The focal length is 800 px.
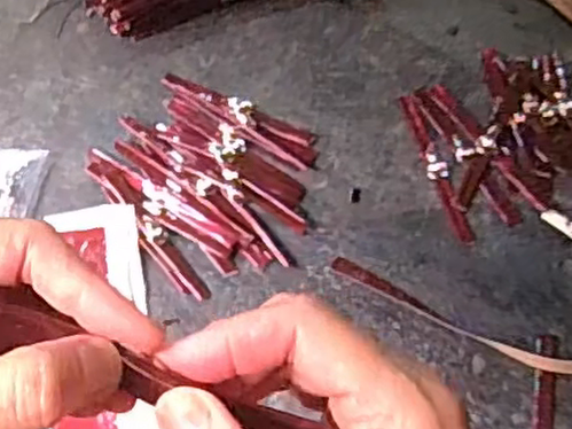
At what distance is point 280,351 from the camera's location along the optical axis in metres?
0.236

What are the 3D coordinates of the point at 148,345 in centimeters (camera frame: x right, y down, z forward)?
(-4.2, 3.9, 23.8)

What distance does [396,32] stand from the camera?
0.773m

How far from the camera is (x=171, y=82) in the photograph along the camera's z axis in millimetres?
733

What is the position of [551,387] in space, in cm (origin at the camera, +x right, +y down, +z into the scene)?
(19.1, 12.6, 63.6)

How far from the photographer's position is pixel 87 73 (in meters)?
0.728

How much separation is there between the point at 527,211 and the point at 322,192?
0.543 feet

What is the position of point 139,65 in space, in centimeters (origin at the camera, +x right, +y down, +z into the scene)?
(-13.9, -14.0, 73.6)

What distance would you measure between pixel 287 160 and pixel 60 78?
0.228 metres

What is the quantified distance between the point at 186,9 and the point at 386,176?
24.6cm

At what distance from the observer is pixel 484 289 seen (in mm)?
675

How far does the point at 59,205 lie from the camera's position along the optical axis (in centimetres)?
67.0

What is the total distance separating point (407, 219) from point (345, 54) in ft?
0.552

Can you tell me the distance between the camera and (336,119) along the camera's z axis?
0.720 m

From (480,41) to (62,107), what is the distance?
1.310 feet

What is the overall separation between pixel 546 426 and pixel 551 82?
30.5 centimetres

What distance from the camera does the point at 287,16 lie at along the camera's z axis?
0.766 meters

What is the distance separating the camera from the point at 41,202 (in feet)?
2.186
